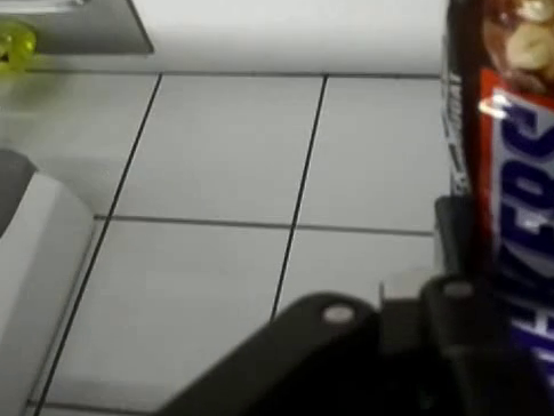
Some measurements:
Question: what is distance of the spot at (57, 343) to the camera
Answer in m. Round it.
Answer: The depth at the spot at (57, 343) is 0.83 metres.

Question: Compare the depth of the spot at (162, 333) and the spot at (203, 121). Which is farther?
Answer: Of the spot at (162, 333) and the spot at (203, 121), the one sitting further away is the spot at (203, 121).

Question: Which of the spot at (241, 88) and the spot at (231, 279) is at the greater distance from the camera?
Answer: Checking the spot at (241, 88) against the spot at (231, 279), the farther from the camera turns out to be the spot at (241, 88).

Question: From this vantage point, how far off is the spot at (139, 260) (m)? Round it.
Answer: The depth at the spot at (139, 260) is 0.86 metres.

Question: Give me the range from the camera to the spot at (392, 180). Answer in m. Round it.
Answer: The distance from the camera to the spot at (392, 180) comes out to 0.85 metres.

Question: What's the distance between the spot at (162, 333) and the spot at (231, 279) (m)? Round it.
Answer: The 3D distance between the spot at (162, 333) and the spot at (231, 279) comes to 0.08 metres.

